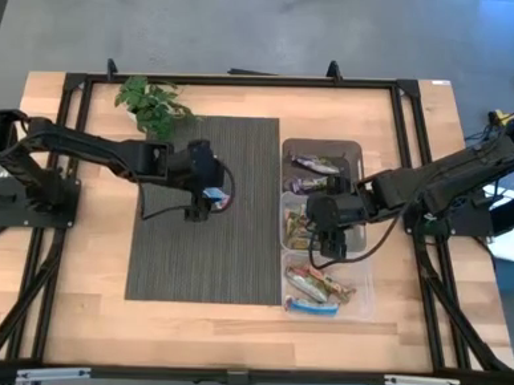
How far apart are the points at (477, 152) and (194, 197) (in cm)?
54.3
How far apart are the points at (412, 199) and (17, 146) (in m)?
0.657
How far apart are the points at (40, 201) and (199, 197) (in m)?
0.344
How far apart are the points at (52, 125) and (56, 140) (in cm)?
2.6
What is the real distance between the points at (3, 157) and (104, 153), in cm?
15.8
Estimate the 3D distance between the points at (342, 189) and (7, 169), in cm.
66.9
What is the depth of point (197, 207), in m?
0.900
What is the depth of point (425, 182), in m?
0.721
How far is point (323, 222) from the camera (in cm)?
78.3
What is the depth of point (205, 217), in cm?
89.3
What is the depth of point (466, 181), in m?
0.842
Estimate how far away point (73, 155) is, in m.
0.731
